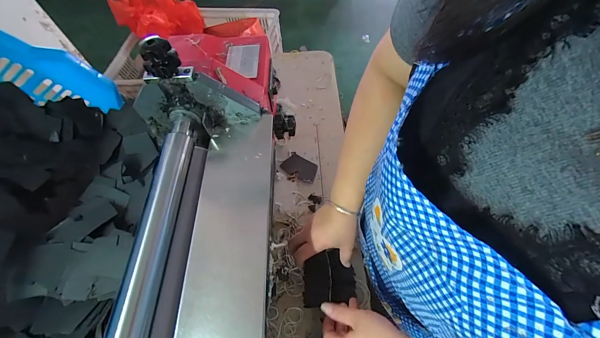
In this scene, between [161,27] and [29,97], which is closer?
[29,97]

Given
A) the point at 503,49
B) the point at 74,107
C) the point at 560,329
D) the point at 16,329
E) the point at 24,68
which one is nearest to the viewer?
the point at 560,329

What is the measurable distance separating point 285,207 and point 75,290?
35.0cm

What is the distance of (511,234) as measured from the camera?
157 millimetres

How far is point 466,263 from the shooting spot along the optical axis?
0.535ft

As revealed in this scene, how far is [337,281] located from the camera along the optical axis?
1.456 ft

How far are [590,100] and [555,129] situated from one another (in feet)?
0.061

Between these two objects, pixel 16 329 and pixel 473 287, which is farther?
pixel 16 329

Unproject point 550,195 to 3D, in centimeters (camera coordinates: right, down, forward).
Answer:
(13.3, 1.4, 14.4)

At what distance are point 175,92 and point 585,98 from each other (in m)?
0.429

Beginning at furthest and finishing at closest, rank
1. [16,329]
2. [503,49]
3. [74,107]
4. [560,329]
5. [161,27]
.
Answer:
[161,27]
[74,107]
[16,329]
[503,49]
[560,329]

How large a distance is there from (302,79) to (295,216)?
396 mm

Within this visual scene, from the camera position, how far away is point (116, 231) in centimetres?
39.2

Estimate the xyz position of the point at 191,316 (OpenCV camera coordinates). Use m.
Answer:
(-0.199, 0.270, 0.498)

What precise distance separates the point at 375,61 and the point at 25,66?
554mm

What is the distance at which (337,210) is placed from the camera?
1.352ft

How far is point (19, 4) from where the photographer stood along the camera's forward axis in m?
0.583

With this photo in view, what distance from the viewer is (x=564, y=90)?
142 millimetres

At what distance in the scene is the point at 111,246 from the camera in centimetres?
37.9

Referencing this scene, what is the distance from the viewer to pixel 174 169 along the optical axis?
1.223 feet

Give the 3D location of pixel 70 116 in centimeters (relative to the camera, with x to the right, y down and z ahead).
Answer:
(-44.0, -10.0, 52.0)

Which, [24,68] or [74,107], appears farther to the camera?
[74,107]

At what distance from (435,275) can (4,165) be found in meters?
0.632
